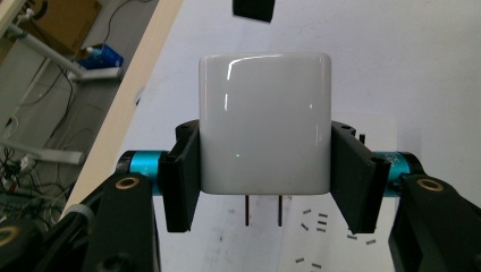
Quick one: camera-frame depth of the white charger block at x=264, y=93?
3.0 inches

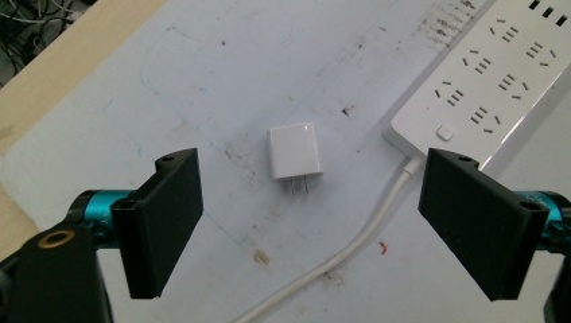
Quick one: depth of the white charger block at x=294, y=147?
10.5 inches

